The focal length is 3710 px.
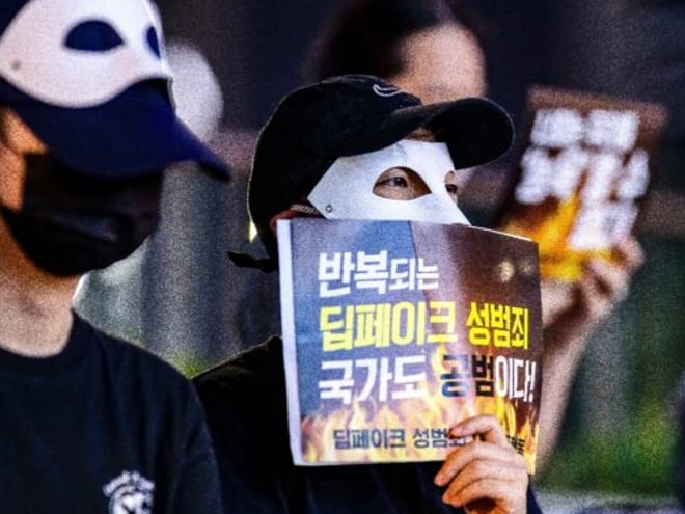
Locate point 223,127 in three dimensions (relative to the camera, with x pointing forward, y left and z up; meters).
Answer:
(7.53, 0.24, 0.26)

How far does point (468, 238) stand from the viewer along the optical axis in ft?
15.6

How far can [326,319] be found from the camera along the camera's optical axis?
4567 mm

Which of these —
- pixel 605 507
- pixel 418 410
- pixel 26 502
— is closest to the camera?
pixel 26 502

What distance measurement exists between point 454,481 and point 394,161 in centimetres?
48

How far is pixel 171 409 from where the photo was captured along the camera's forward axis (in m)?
3.98

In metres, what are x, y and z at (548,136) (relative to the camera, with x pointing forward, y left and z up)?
(6.74, -0.37, 0.22)

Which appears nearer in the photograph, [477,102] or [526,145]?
[477,102]

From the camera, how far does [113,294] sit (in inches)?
272

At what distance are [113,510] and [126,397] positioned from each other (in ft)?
0.55

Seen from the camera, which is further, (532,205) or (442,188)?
(532,205)

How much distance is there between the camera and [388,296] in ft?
15.3

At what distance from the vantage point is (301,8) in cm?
812

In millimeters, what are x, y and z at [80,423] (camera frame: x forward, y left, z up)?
(3779, 267, -169)

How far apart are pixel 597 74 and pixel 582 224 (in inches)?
95.7

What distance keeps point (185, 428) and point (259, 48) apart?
3.97 meters

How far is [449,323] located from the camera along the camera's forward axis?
4.69 m

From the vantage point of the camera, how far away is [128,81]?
12.4ft

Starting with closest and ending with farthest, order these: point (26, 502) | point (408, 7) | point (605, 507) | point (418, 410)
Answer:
point (26, 502) < point (418, 410) < point (408, 7) < point (605, 507)

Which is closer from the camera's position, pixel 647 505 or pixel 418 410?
pixel 418 410

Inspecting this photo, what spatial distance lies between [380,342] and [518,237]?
366mm

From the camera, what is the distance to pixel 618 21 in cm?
953

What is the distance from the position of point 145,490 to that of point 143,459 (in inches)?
1.5
